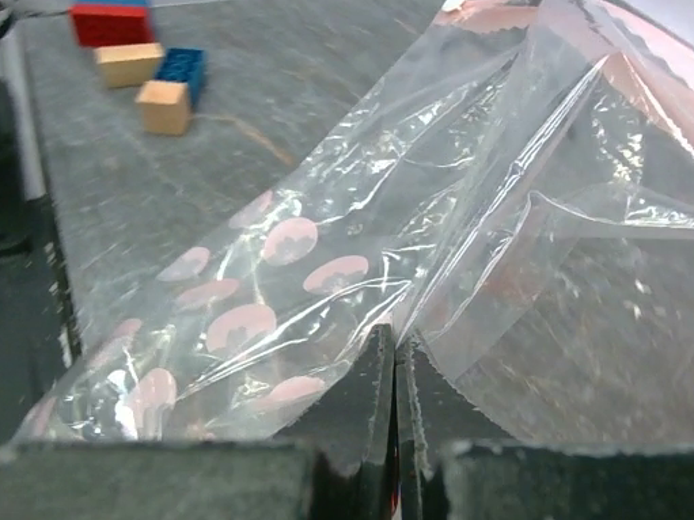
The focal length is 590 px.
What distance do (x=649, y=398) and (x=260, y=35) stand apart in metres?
0.488

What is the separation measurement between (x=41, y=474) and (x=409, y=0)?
0.736m

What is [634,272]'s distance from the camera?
1.330ft

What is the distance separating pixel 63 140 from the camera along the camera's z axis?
0.466 metres

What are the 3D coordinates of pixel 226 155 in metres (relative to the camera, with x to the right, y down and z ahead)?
(-0.092, -0.081, 0.466)

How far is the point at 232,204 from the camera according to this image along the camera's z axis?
0.429 m

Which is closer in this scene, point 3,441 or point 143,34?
point 3,441

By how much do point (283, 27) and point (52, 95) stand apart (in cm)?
23.4

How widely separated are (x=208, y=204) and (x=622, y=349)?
0.297m

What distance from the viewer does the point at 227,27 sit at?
1.998 feet

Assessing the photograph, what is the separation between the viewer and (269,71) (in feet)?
1.829

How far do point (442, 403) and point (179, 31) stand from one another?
1.940ft

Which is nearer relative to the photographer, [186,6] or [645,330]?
[645,330]

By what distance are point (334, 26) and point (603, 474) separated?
0.655m

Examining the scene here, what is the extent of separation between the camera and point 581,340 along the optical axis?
1.187 feet

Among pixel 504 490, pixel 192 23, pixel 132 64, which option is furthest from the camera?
pixel 192 23

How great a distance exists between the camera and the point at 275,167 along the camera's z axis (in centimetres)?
46.1

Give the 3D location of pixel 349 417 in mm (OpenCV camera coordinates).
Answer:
(1, 23, 87)

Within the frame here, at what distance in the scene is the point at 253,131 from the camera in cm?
49.0

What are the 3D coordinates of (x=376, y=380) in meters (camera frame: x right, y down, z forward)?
(0.005, 0.021, 0.103)

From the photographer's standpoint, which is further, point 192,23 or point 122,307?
point 192,23

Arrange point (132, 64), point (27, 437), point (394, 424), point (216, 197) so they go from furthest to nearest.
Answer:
point (132, 64) → point (216, 197) → point (27, 437) → point (394, 424)

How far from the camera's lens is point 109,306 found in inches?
14.20
